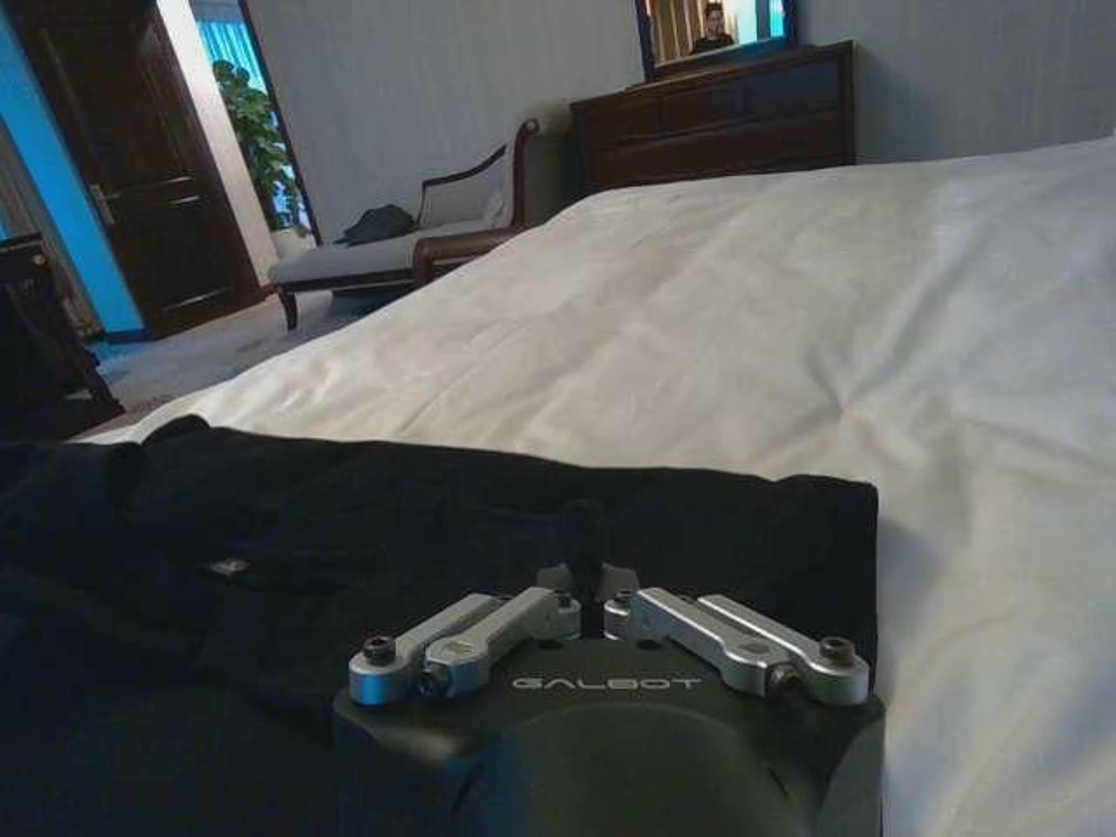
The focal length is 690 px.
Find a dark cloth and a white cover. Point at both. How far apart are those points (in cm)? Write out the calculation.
Dark cloth: pixel (386, 222), depth ≈ 386.5 cm
White cover: pixel (897, 326), depth ≈ 54.9 cm
Offset in the image plane ≈ 161.2 cm
Depth offset = 386.5 - 54.9 = 331.6 cm
Straight-line distance = sqrt(offset in the image plane^2 + depth offset^2) = sqrt(161.2^2 + 331.6^2) = 368.7 cm
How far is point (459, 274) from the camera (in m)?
1.133
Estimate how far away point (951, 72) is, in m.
2.777
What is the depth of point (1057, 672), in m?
0.239
